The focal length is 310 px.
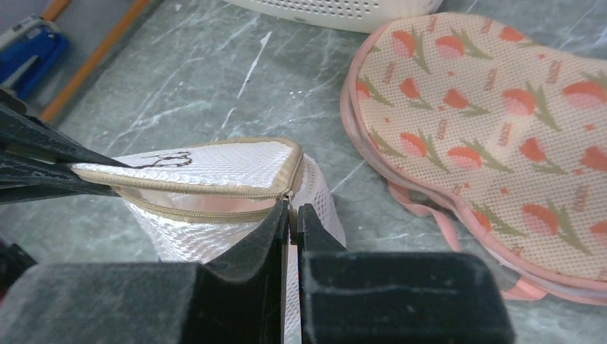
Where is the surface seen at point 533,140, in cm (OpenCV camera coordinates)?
(19.3, -2.6, 26.4)

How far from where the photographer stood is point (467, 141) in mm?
283

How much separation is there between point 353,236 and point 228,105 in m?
0.229

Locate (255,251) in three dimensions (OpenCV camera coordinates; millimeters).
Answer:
(-15, 22, 85)

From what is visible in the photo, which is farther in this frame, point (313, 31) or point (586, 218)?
point (313, 31)

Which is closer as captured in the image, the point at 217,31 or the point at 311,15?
the point at 311,15

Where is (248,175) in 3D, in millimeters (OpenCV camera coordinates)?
(-32, 2, 166)

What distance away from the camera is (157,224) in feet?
0.567

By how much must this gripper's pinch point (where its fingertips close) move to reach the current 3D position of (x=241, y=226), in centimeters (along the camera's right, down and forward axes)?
(-2.9, 1.1, 1.2)

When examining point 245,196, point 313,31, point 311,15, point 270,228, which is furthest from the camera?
point 313,31

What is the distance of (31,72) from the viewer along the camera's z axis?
1.679 ft

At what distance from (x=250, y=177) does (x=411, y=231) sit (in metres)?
0.198

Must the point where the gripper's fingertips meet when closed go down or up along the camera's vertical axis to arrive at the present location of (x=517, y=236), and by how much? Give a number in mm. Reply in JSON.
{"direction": "down", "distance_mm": 36}

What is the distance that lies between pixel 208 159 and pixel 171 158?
0.88 inches

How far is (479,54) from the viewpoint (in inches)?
11.57

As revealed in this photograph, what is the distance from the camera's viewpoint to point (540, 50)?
0.272m

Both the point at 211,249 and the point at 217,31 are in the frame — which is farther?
the point at 217,31

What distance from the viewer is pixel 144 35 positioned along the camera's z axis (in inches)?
19.08

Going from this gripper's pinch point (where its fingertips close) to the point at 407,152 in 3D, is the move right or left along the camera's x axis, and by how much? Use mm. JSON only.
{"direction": "right", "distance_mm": 96}

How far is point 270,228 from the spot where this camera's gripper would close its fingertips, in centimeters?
4.5

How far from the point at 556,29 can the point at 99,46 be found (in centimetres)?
60.4

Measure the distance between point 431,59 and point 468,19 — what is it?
51 mm

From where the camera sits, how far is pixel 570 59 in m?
0.259

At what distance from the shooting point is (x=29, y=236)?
0.466m

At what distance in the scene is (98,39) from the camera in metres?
0.501

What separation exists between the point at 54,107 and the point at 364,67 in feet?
1.609

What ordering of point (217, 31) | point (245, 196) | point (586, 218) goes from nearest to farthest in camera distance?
1. point (245, 196)
2. point (586, 218)
3. point (217, 31)
